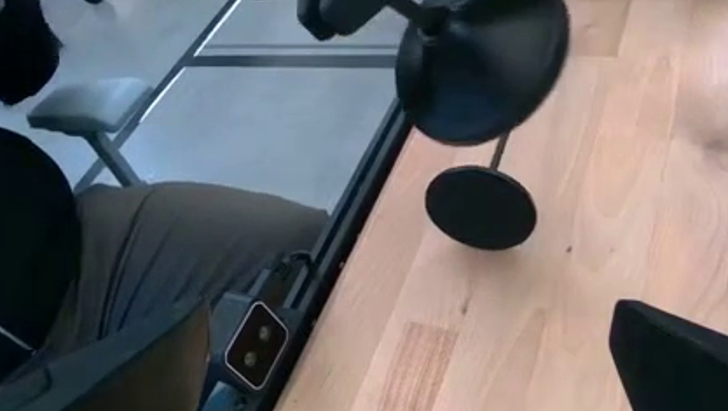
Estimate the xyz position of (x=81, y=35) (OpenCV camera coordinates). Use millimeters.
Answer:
(-1421, -850, 2866)

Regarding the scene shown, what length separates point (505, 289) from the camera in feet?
1.13

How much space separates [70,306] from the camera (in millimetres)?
684

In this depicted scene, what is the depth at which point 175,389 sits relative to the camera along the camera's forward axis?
90 millimetres

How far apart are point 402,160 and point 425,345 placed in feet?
0.53

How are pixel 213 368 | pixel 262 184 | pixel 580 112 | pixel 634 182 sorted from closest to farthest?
pixel 213 368 → pixel 634 182 → pixel 580 112 → pixel 262 184

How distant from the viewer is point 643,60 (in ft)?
1.42

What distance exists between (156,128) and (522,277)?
6.540ft

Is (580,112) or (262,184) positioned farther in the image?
(262,184)

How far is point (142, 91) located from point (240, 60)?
152.0 cm

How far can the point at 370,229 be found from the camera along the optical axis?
16.13 inches

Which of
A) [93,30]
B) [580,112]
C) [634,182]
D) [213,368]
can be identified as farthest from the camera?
[93,30]

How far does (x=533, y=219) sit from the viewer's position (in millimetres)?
322

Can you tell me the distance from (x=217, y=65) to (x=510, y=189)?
2126 mm

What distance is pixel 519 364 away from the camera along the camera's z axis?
0.31 metres

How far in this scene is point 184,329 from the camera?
3.66 inches

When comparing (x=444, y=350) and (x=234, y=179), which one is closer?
(x=444, y=350)

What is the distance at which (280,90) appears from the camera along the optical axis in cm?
201.9

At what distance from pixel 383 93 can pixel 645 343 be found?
1.77m

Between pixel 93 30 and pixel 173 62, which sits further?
pixel 93 30

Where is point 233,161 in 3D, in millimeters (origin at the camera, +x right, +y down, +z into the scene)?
(-421, -140, 1834)

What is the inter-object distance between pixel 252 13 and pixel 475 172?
7.689 ft

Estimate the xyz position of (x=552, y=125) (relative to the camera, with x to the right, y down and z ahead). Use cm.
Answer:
(13.9, -5.9, 41.9)
